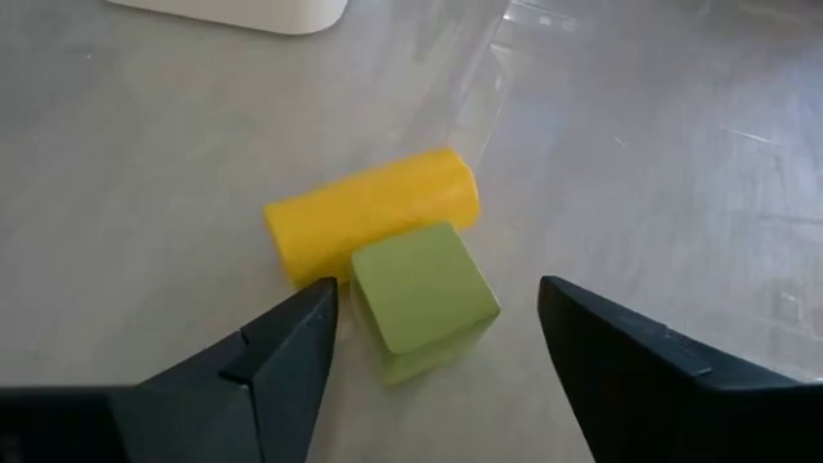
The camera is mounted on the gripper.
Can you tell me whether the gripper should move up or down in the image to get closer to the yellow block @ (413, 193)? Up
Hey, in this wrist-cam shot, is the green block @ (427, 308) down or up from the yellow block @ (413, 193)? Down
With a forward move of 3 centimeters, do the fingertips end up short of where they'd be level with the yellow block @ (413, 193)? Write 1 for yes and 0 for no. 0
